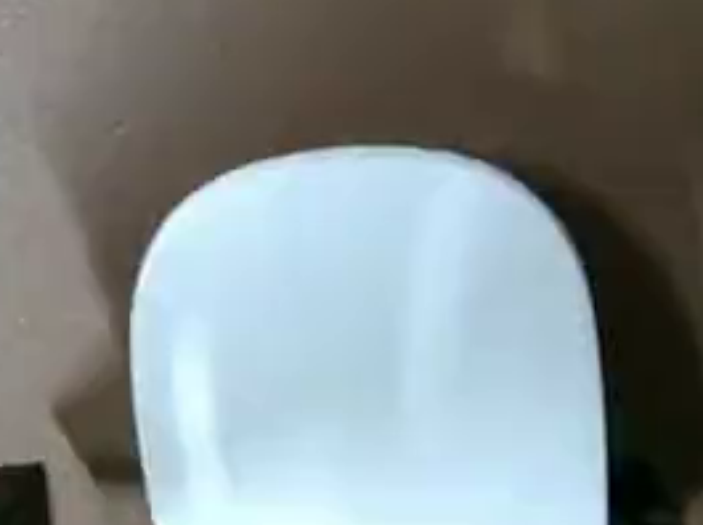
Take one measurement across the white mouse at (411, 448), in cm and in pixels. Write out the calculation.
Real size ≈ 5.7 cm
Endpoints: (145, 464), (603, 438)
Size in the image = √((603 − 145)² + (464 − 438)²) = 459 px
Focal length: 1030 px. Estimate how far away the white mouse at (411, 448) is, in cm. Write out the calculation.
Depth = focal length × real size / size in the image = 1030 × 5.7 / 459 = 12.8 cm
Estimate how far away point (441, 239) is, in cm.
12.0
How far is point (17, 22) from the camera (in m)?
0.124
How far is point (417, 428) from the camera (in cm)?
12.4
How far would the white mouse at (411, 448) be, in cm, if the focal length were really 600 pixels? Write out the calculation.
Depth = focal length × real size / size in the image = 600 × 5.7 / 459 = 7.5 cm
